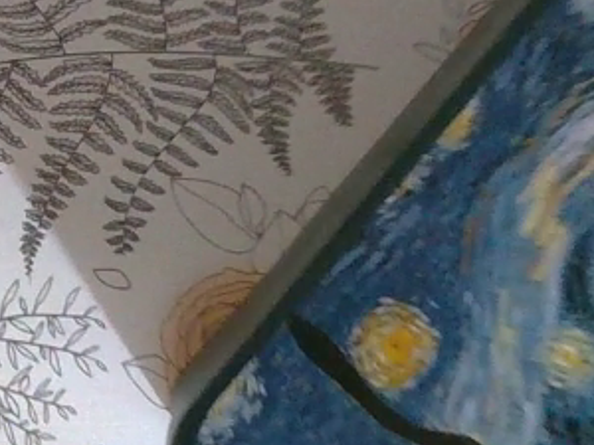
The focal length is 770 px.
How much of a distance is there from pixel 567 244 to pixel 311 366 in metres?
0.04

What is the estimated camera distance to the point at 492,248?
0.12 m

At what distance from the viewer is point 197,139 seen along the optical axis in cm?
19.1

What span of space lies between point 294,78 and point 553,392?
10.6 cm

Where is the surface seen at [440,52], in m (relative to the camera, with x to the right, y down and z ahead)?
(0.036, -0.043, 0.205)

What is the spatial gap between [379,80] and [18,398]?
11.9 centimetres

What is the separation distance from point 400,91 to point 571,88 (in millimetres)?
78

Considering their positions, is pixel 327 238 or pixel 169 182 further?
pixel 169 182

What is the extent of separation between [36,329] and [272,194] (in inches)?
2.62

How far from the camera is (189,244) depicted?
0.19 m

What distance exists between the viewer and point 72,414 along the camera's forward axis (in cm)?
17.8

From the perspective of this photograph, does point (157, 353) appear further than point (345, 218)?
Yes

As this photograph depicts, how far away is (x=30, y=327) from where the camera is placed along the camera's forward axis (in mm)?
179

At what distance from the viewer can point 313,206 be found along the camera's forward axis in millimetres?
195

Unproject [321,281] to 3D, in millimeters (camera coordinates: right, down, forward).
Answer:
(3, 9, 116)

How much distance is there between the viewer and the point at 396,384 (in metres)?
0.12

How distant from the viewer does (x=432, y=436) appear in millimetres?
117

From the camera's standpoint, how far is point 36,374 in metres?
0.18

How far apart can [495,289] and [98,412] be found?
0.10m

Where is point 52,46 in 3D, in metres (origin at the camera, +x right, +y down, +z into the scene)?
(-0.060, -0.043, 0.187)

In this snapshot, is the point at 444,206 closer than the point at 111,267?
Yes
